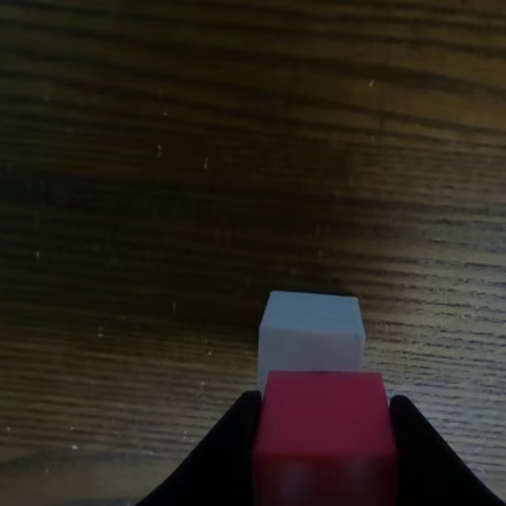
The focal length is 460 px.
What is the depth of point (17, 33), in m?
0.118
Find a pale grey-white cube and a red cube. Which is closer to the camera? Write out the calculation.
Pale grey-white cube: at (312, 331), depth ≈ 10.7 cm
Red cube: at (322, 435), depth ≈ 8.0 cm
Comparison: 8.0 < 10.7
Closer: red cube
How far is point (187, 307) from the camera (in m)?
0.135
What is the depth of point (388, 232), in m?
0.130
